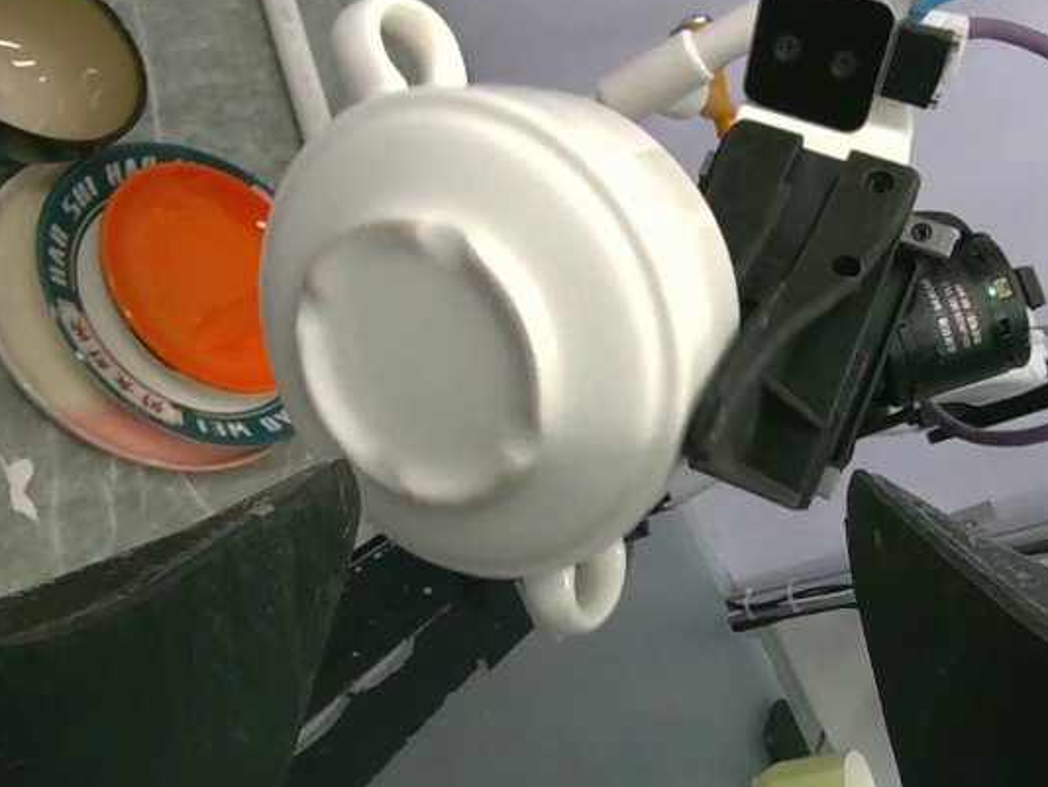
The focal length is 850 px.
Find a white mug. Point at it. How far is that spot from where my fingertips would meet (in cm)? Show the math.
Where the fingertips would meet: pixel (598, 486), depth ≈ 14.9 cm
White mug: pixel (499, 301), depth ≈ 15.9 cm
Forward = object depth − fingertip depth = 15.9 − 14.9 = 1.0 cm
Right of the fingertips ≈ -1.9 cm
Down from the fingertips ≈ -3.3 cm
Distance = √(forward² + right² + down²) = √(1.0² + (-1.9)² + (-3.3)²) = 3.9 cm
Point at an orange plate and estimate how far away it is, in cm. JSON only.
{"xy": [181, 228], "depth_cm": 50.8}
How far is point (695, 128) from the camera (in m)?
0.857
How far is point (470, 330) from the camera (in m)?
0.164
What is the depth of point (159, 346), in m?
0.469
